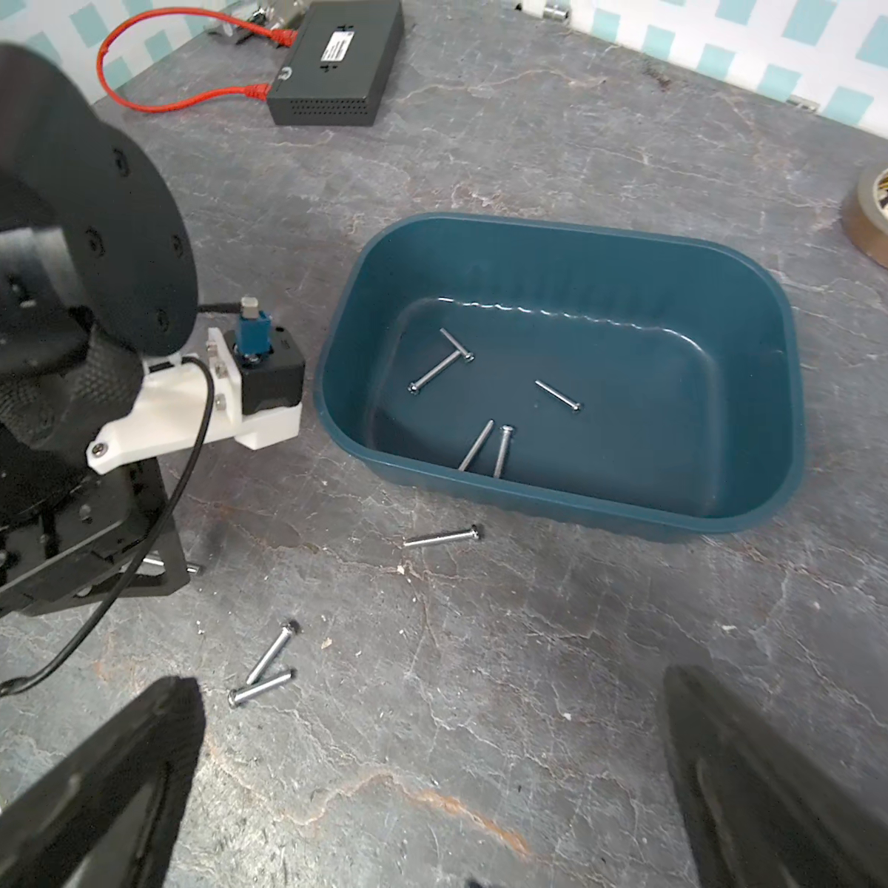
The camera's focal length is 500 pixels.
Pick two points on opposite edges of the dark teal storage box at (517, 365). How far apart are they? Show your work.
Physical size ≈ 24.8 cm
Edge pixels: (329, 338), (804, 408)
Apparent size = √((804 − 329)² + (408 − 338)²) = 480 px
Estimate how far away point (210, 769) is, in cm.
25.6
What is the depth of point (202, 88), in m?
0.534
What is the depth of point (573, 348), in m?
0.344
